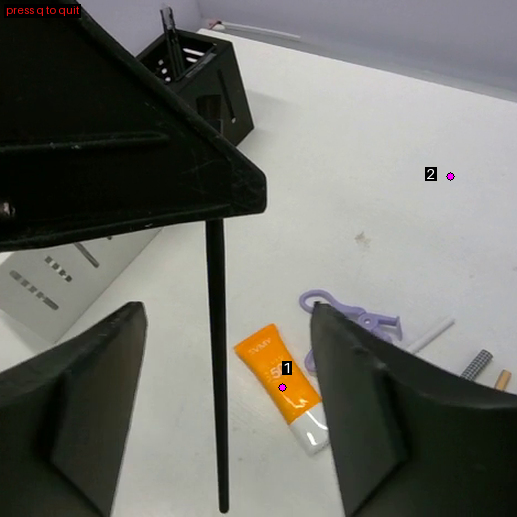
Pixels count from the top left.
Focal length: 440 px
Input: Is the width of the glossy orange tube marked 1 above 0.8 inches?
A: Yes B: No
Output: A
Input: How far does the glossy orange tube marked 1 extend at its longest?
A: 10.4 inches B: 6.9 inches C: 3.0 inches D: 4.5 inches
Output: D
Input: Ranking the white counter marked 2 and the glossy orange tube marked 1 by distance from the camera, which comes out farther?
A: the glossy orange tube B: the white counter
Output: B
